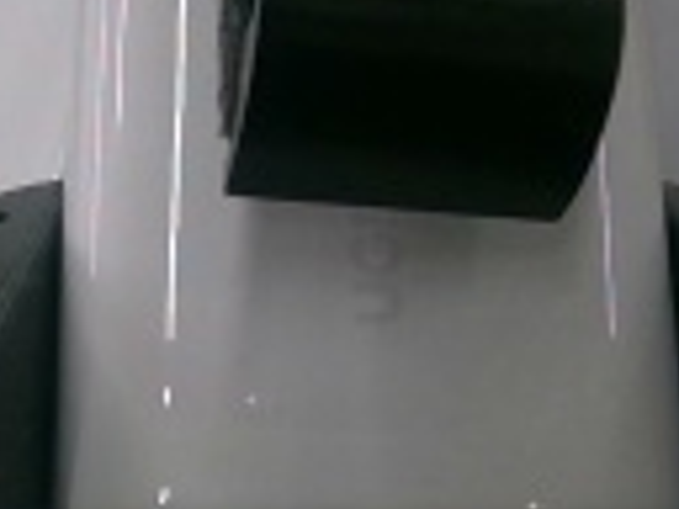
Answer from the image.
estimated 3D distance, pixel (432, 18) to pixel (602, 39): 11 millimetres
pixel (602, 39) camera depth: 77 millimetres
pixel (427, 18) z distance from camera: 75 millimetres
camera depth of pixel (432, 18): 75 millimetres
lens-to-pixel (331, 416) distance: 88 millimetres
